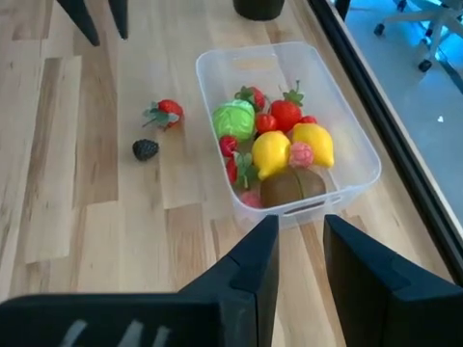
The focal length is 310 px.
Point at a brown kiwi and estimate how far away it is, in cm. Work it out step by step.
Location: (289, 186)
Opposite edges: (260, 192), (320, 176)
Span in pixels = √((320 − 260)² + (192 − 176)²) = 62 px
Physical span ≈ 6.4 cm
Depth = focal length × physical span / span in pixels = 310 × 6.4 / 62 = 32.0 cm
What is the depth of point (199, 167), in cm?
35.1
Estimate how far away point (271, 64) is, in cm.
40.1
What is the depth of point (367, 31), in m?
1.968
